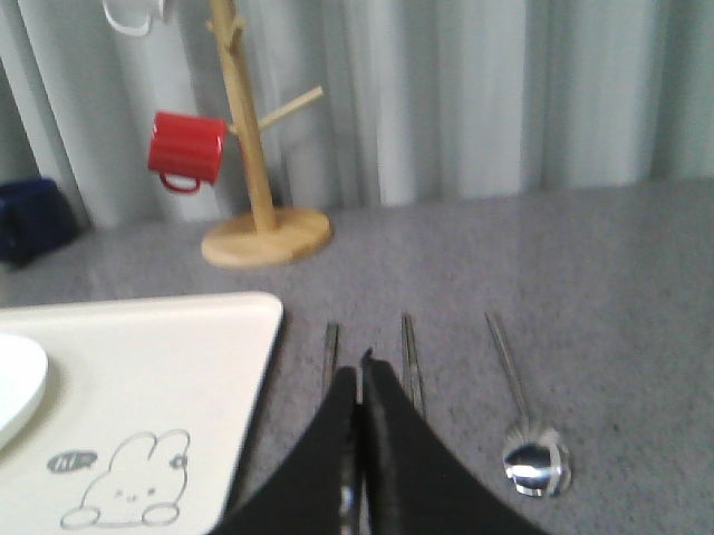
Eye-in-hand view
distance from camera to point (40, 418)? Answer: around 39.2 centimeters
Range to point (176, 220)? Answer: around 72.8 centimeters
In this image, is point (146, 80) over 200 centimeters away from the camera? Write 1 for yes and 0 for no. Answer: 0
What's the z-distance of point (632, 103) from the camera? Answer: around 63.8 centimeters
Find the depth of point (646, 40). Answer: around 60.5 centimeters
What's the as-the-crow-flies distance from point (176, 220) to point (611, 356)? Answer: around 54.7 centimeters
